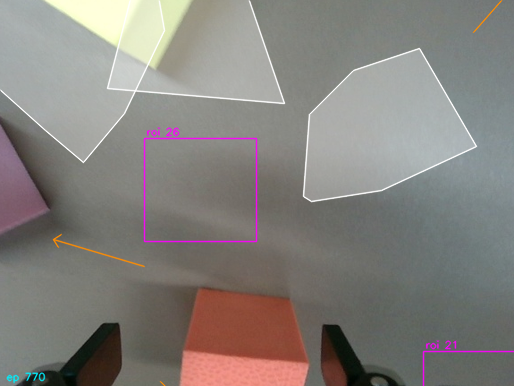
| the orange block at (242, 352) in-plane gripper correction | 1.0 cm right, then 0.6 cm down |
